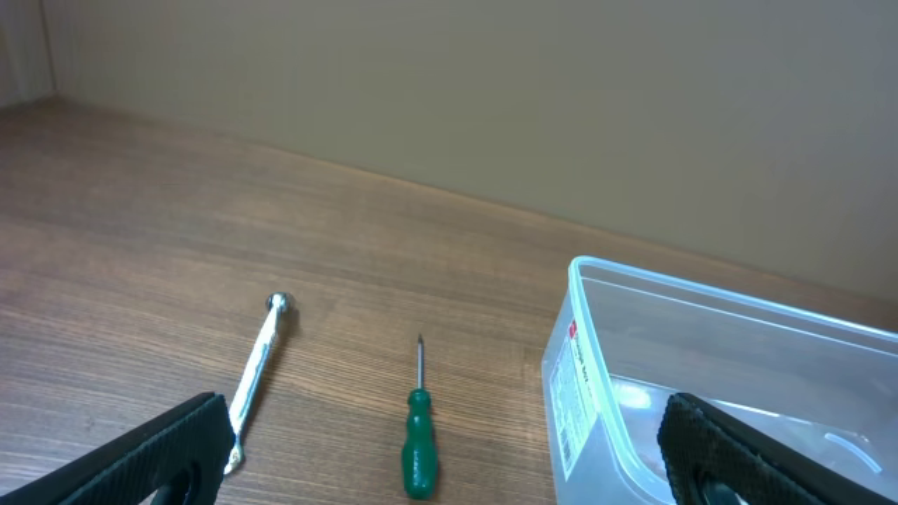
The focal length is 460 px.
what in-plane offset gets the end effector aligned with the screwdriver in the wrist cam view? Left 1.8 centimeters, down 14.5 centimeters
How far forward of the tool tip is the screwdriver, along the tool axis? 11.5 centimeters
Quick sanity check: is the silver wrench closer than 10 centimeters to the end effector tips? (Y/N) N
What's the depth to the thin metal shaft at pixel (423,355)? 34.7 centimeters
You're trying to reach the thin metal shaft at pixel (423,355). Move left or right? Left
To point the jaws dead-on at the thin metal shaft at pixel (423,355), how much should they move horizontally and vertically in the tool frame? Left 2.1 centimeters, down 15.0 centimeters
